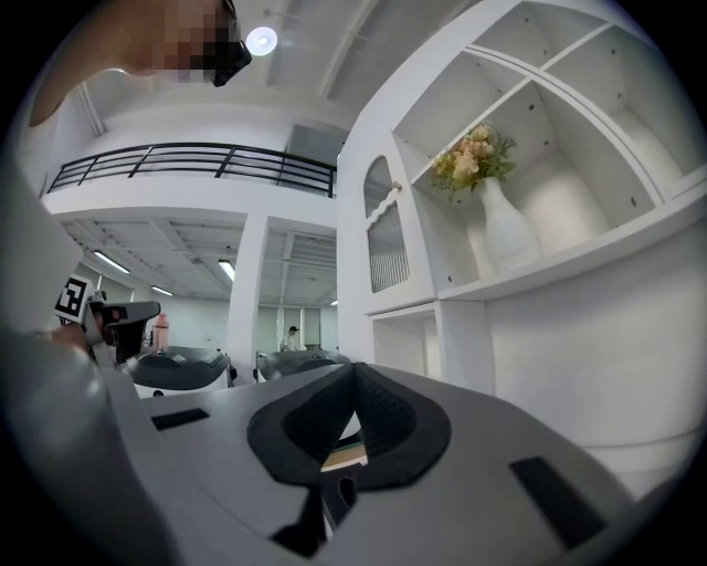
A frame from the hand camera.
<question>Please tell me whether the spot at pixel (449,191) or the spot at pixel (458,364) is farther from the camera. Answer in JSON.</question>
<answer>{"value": "spot at pixel (449,191)"}</answer>
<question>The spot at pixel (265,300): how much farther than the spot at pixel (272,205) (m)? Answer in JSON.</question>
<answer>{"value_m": 3.45}</answer>
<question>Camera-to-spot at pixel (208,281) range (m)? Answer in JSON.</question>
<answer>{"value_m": 3.33}</answer>
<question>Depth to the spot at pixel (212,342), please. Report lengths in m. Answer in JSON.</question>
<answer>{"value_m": 4.04}</answer>
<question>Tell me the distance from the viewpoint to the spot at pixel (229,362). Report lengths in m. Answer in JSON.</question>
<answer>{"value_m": 0.83}</answer>
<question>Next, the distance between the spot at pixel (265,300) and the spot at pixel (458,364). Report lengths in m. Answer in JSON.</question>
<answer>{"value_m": 5.72}</answer>
